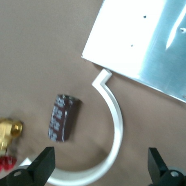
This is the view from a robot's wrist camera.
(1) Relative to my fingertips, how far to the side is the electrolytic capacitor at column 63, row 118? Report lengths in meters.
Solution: 0.054 m left
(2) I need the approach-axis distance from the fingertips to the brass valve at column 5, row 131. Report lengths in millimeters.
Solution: approximately 72 mm
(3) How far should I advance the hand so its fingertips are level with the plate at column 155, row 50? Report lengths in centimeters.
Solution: approximately 1.6 cm
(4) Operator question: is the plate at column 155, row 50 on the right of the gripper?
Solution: yes
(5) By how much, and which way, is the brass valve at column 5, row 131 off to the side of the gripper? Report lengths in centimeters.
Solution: 14.8 cm left
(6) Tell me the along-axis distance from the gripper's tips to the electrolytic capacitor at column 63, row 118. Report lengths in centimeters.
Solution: approximately 5.1 cm
